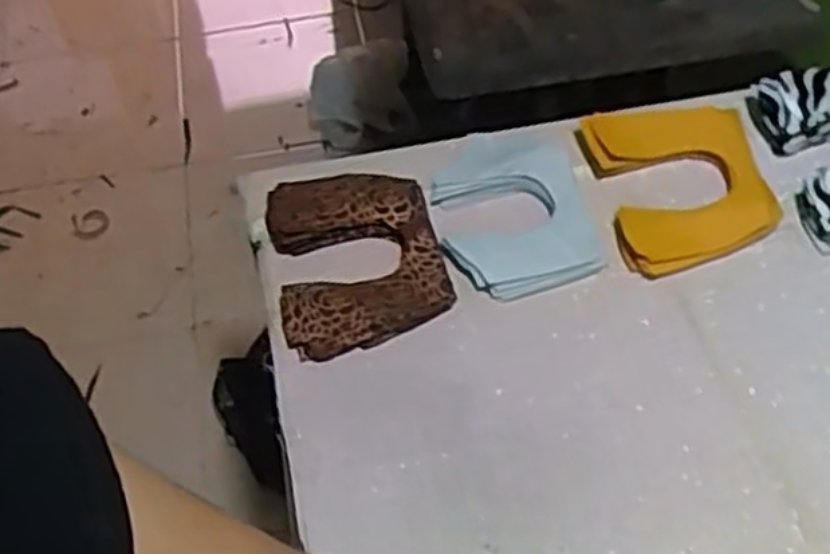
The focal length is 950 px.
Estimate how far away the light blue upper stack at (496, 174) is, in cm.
78.1
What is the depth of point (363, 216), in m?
0.752
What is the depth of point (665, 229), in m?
0.765
